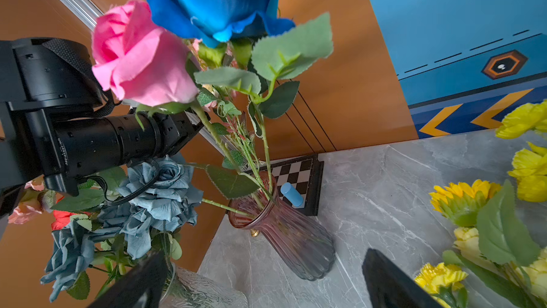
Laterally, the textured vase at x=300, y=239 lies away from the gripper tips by 0.060 meters right.
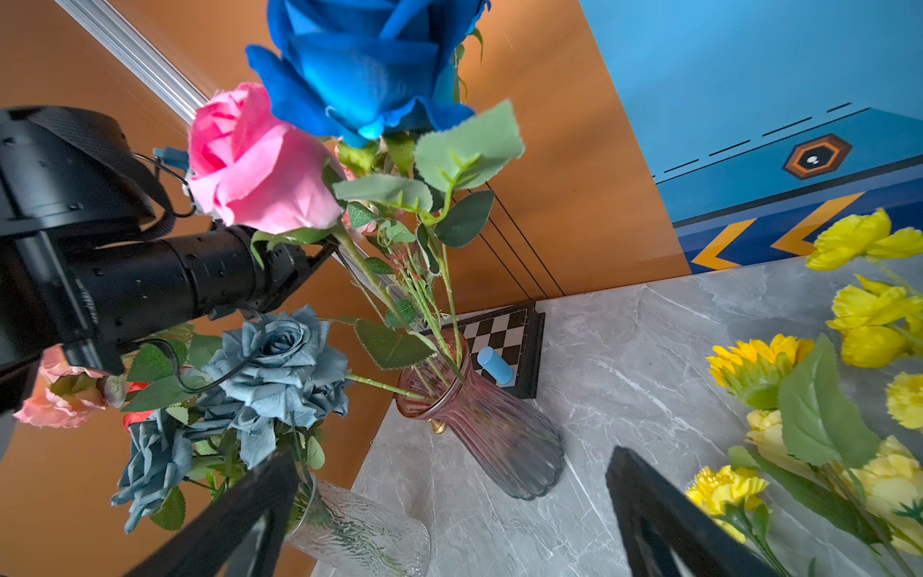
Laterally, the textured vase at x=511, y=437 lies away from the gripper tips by 0.065 meters right.
